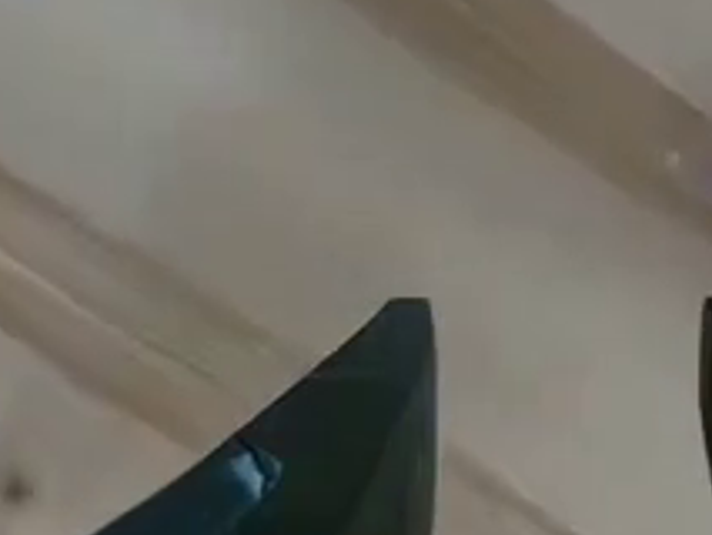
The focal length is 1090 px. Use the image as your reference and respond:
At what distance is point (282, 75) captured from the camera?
0.599ft

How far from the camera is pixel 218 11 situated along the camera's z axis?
182 millimetres

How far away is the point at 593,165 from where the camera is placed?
0.180m

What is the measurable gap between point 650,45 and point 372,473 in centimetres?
12.4

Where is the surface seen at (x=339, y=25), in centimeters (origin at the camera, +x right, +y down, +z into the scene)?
(-0.2, -4.0, 18.0)

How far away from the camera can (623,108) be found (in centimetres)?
17.7

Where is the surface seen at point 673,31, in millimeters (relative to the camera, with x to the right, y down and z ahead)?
(53, -39, 173)

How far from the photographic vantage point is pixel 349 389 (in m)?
0.085

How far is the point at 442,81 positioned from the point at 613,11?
1.20 inches

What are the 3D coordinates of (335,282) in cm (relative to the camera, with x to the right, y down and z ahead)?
(-0.3, 0.2, 18.9)

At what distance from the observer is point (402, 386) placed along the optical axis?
85 mm

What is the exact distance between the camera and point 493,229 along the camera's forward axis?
7.24 inches

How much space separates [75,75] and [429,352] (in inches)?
4.33

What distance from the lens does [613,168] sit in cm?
17.9

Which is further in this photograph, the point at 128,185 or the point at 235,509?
the point at 128,185

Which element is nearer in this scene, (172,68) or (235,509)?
(235,509)

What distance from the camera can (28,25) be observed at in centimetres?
18.6

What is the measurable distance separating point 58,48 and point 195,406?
65 mm

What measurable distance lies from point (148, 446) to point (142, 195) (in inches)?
1.73

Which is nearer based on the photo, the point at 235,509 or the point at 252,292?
the point at 235,509

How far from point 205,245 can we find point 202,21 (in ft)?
0.123
